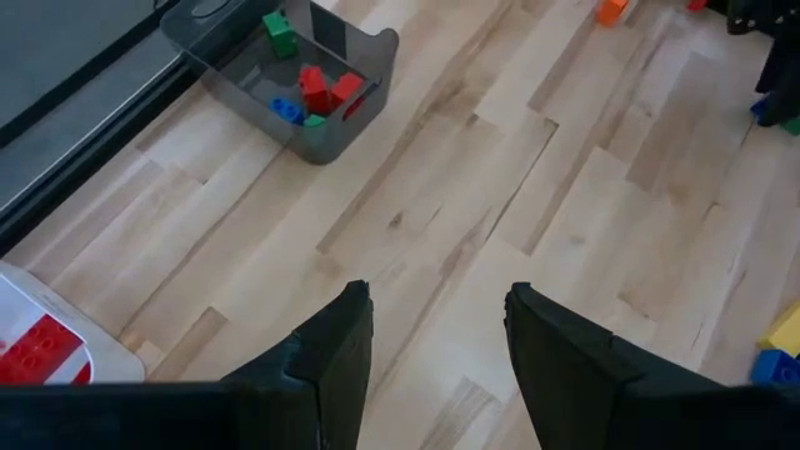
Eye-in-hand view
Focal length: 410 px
- how far to the blue block at (776, 368) from gripper tips in each direction
In cm, please. Roughly is fine.
- 31 centimeters right, 17 centimeters down and 19 centimeters forward, gripper frame.
